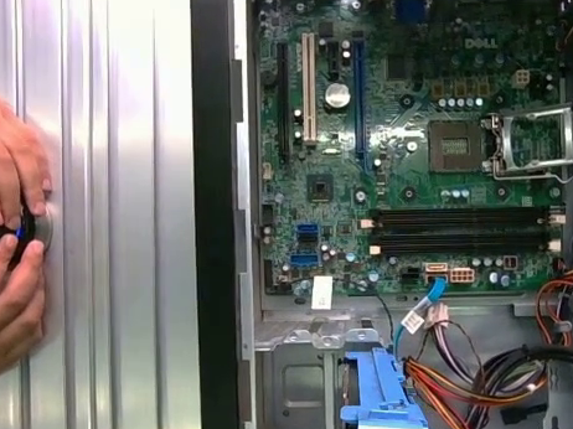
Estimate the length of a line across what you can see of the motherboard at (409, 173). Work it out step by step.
Actual size ~ 22.9 cm
Edge pixels: (408, 2), (411, 290)
Apparent size = sqrt((411 - 408)**2 + (290 - 2)**2) = 288 px
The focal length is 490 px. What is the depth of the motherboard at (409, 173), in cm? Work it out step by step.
Distance from the camera = focal length * actual size / apparent size = 490 * 22.9 / 288 = 39.0 cm
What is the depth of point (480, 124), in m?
0.395
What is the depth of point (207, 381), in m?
0.244
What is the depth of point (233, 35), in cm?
24.6
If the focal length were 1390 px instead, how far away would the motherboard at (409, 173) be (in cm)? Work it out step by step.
Distance from the camera = focal length * actual size / apparent size = 1390 * 22.9 / 288 = 110.5 cm
